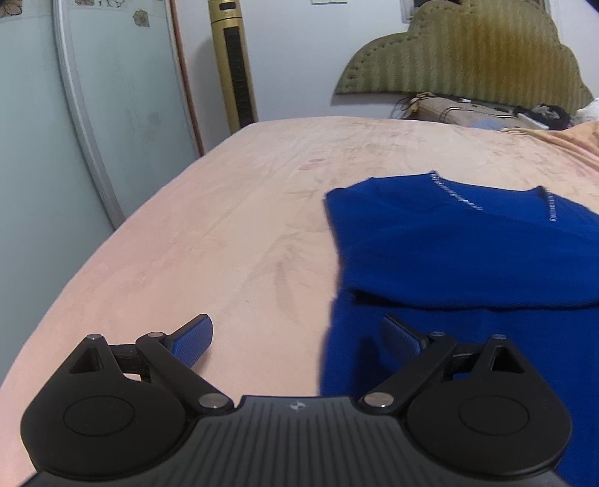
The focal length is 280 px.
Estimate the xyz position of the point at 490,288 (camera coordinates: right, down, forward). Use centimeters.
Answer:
(15.1, 3.4, 18.4)

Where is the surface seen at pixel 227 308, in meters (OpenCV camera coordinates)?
(-0.055, 0.049, 0.205)

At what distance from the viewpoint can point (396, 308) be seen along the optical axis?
7.32 inches

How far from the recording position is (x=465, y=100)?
3.897 feet

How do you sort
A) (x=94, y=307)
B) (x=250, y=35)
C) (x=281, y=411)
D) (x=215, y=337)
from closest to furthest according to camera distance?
(x=281, y=411) < (x=215, y=337) < (x=94, y=307) < (x=250, y=35)

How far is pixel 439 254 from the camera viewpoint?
218 mm

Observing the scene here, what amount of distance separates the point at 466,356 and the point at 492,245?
0.634 ft

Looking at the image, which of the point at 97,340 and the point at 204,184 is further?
the point at 204,184

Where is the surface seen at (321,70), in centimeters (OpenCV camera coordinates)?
(11.0, -85.9, 121.3)

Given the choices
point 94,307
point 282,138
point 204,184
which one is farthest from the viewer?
point 282,138

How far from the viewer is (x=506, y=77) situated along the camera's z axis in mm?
1080

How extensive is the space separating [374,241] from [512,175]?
335 millimetres

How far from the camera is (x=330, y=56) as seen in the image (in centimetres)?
117.0

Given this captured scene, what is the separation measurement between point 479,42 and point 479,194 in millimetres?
1428

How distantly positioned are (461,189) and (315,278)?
24.1cm

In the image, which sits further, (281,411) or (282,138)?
(282,138)

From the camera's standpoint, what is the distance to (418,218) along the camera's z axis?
262mm

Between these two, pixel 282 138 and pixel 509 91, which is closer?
pixel 282 138

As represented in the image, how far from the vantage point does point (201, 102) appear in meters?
1.30

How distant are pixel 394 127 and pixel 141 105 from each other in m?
0.92

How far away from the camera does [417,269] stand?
208 millimetres

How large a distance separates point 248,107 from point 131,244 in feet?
3.30

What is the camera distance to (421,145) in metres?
0.47
